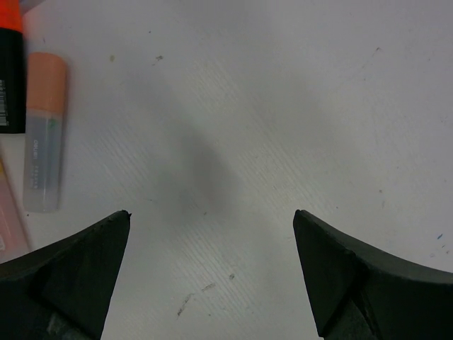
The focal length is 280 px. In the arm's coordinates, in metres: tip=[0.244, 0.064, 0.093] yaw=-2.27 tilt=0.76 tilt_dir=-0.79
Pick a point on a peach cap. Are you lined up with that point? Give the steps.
Peach cap: at (46, 77)
Where the gripper would land if lowered vertically: (211, 192)
Error right in the picture ≈ -0.118 m
Error up in the picture ≈ 0.088 m
Picture right, in the arm's axes = (cos(yaw), sin(yaw)) = (cos(-2.27), sin(-2.27)) = (-0.644, -0.765)
Picture up, in the arm's axes = (-sin(yaw), cos(yaw)) = (0.765, -0.644)
Move = error right × picture right + error up × picture up = -0.118 × (-0.644, -0.765) + 0.088 × (0.765, -0.644) = (0.143, 0.034) m
Target = tip + move = (0.244, 0.064) + (0.143, 0.034) = (0.387, 0.098) m
Length of the move = √(0.143² + 0.034²) = 0.147 m
Lined up (within 0.02 m)? 0.147 ≥ 0.02, so no
